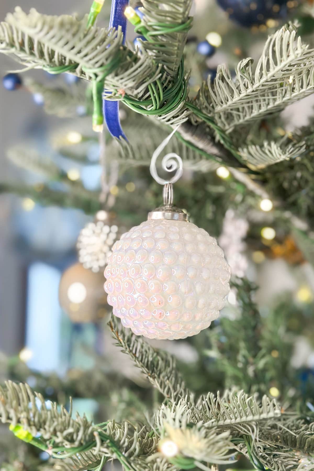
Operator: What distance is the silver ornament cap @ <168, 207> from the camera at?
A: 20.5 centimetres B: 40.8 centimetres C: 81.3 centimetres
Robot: B
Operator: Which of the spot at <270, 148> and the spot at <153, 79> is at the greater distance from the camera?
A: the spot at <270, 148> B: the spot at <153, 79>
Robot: A
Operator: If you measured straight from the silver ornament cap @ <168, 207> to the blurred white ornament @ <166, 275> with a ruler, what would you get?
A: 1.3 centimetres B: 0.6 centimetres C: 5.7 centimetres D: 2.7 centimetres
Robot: C
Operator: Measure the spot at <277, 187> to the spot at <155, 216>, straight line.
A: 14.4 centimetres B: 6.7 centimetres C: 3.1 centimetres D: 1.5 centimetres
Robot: A
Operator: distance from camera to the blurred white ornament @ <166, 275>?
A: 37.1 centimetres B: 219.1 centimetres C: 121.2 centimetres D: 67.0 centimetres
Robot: A
